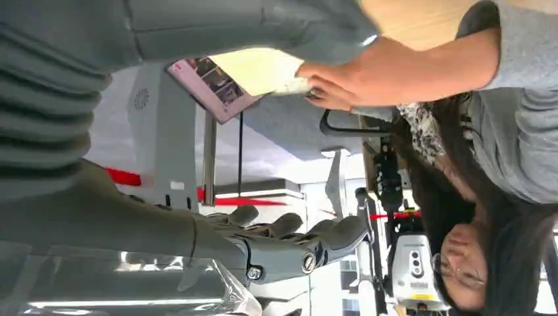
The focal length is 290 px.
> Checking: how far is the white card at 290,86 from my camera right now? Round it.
59 centimeters
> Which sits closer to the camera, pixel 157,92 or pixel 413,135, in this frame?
pixel 413,135
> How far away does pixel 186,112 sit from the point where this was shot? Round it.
114 centimeters
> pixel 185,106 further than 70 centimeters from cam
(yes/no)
yes
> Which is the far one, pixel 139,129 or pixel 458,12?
pixel 139,129
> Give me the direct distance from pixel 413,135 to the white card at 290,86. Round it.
37 centimeters
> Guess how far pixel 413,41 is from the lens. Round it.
45 centimeters
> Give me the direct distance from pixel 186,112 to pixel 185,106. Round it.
2 centimeters
